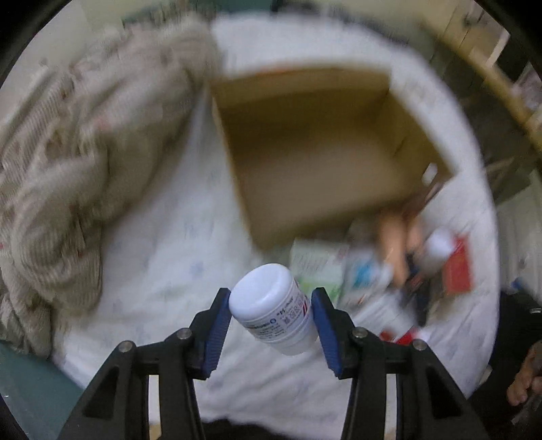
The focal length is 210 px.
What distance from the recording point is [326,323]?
0.088 m

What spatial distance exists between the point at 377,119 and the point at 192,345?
41.3 centimetres

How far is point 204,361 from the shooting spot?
6.5cm

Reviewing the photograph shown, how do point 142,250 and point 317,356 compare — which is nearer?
point 317,356

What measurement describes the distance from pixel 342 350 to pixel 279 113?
350 millimetres

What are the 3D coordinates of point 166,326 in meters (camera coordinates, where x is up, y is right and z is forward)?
(-0.127, -0.152, 0.254)

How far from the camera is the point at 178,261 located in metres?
0.281

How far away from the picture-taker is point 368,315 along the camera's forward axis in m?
0.230

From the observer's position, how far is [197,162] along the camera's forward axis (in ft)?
1.082

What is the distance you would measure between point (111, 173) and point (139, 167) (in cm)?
5.1

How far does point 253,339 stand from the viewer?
0.250 m

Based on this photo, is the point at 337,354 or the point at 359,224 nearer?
the point at 337,354

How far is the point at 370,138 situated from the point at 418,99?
0.268 metres

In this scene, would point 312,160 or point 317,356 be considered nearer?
point 317,356

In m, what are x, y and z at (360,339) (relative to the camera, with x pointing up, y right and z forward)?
(-0.040, 0.034, 0.070)

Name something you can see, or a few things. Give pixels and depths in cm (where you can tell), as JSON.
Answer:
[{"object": "green-and-white carton", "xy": [318, 267]}, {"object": "beige knitted blanket", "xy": [68, 176]}, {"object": "open cardboard box", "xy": [315, 149], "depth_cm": 32.0}, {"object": "wooden shelf", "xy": [501, 78]}, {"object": "white pill bottle", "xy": [271, 305], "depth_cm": 9.8}]

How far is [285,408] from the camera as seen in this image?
217mm

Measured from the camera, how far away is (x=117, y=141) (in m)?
0.231
